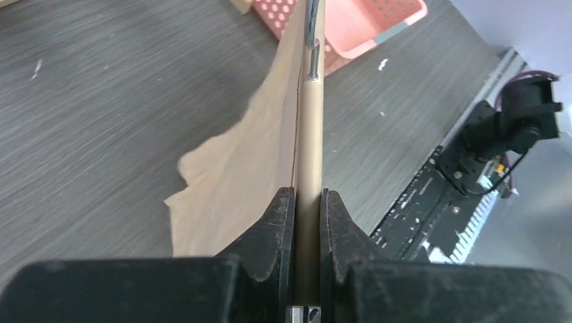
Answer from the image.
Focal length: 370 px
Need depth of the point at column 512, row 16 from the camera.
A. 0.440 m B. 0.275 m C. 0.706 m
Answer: C
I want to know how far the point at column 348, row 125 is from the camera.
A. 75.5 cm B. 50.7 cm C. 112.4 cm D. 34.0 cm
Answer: B
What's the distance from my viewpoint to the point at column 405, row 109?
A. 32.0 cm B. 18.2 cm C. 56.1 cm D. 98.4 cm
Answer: C
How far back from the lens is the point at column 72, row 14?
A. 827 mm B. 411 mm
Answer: B
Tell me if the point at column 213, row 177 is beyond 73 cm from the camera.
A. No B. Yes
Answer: A
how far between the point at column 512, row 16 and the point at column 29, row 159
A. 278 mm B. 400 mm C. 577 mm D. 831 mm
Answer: D
